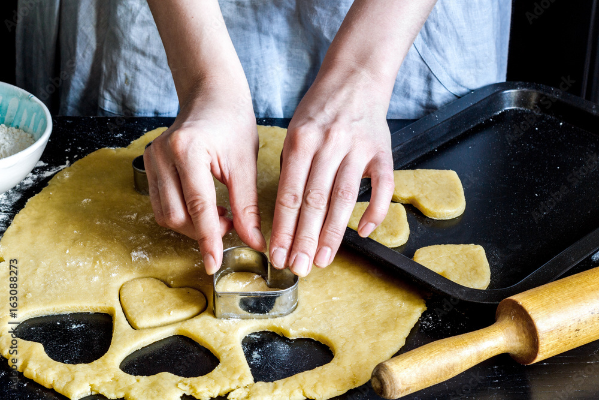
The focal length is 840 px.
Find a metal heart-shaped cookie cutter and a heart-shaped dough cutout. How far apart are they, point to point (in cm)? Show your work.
Metal heart-shaped cookie cutter: at (254, 298), depth: about 60.9 cm
Heart-shaped dough cutout: at (159, 303), depth: about 63.1 cm
Difference across the image: about 7.4 cm
Depth difference = 63.1 - 60.9 = 2.2 cm
Total distance = sqrt(difference across the image^2 + depth difference^2) = sqrt(7.4^2 + 2.2^2) = 7.7 cm
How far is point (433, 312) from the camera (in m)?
0.637
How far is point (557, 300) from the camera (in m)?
0.571
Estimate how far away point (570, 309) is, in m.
0.567
